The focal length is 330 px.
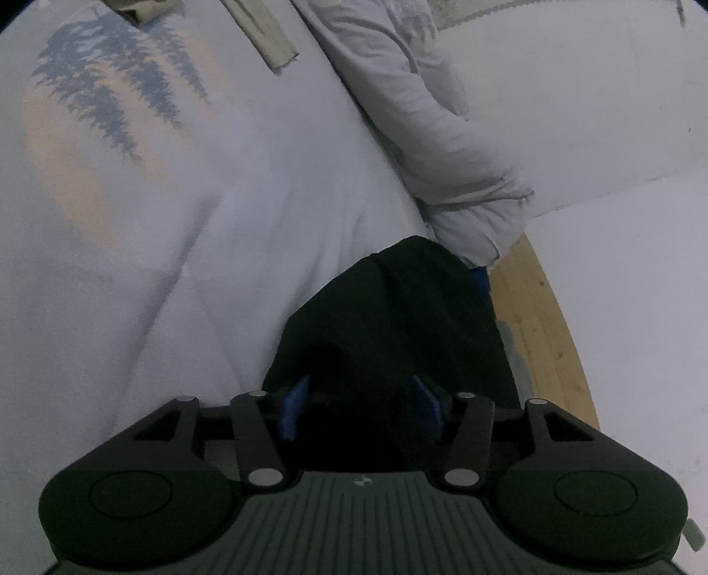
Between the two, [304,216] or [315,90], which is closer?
[304,216]

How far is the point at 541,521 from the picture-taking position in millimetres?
44

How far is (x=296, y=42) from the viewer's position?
0.32m

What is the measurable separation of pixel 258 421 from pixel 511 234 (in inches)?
39.66

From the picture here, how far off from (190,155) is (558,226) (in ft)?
5.54

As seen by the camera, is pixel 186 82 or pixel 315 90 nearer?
pixel 186 82

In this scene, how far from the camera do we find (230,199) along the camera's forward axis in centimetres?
14.3

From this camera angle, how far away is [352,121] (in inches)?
18.28

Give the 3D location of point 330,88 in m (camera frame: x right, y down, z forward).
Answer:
(-0.049, -0.297, 0.397)

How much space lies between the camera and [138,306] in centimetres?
8.5

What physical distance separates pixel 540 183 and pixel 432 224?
83.6 cm

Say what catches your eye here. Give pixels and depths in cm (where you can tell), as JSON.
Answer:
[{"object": "black garment", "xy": [398, 309]}, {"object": "beige strap", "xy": [261, 35], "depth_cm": 21.3}, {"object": "grey pillow", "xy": [434, 146], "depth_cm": 63.0}]

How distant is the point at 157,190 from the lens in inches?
3.96

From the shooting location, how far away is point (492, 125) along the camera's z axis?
115.7 centimetres

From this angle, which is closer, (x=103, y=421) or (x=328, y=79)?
(x=103, y=421)

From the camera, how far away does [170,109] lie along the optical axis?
11.0cm

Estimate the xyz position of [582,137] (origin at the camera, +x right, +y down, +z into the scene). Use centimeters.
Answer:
(99.2, -74.4, 114.2)

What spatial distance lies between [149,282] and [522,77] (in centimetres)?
141.1
